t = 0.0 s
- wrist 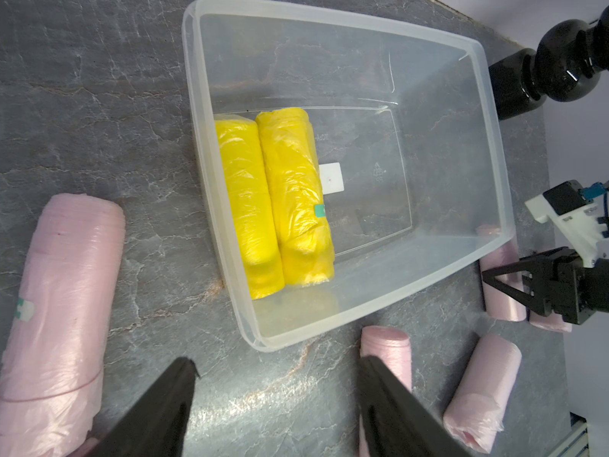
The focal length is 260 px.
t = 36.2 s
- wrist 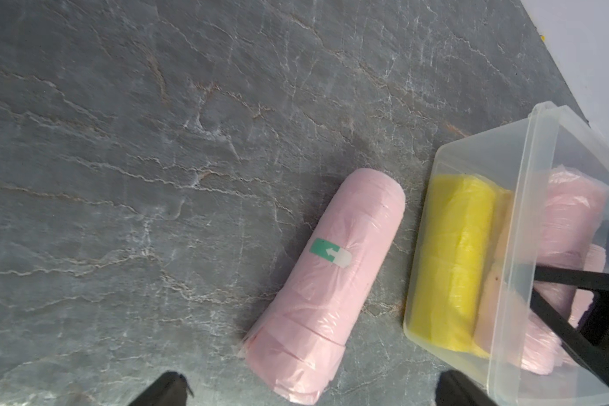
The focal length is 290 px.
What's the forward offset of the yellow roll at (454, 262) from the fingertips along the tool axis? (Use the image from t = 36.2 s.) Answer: 13.0 cm
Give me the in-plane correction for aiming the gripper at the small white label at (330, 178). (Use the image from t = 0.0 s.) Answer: Right: 6.6 cm; up: 0.3 cm
